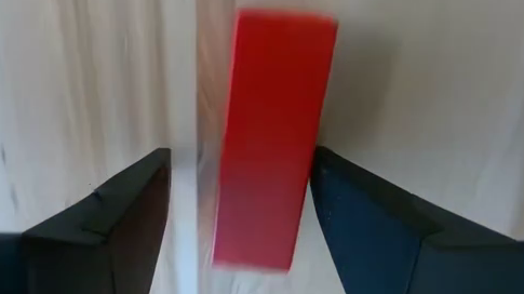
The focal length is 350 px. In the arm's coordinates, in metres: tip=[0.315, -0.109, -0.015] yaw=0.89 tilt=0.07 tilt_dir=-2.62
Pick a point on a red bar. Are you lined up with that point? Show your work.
Red bar: pixel (271, 134)
Spot straight below the gripper: (246, 167)
Gap right in the image ~ 0.006 m
Gap up in the image ~ 0.018 m
Image right, in the arm's axes = (cos(yaw), sin(yaw)) = (cos(0.89), sin(0.89)) = (0.629, 0.777)
Image up, in the arm's axes = (-sin(yaw), cos(yaw)) = (-0.777, 0.629)
Move = gap right * image right + gap up * image up = 0.006 * (0.629, 0.777) + 0.018 * (-0.777, 0.629) = (-0.010, 0.016) m
New position = tip + move = (0.315, -0.109) + (-0.010, 0.016) = (0.305, -0.093) m
Distance to move = sqrt((-0.010)**2 + 0.016**2) = 0.019 m
Lined up (within 0.02 m)? 0.019 < 0.02, so yes
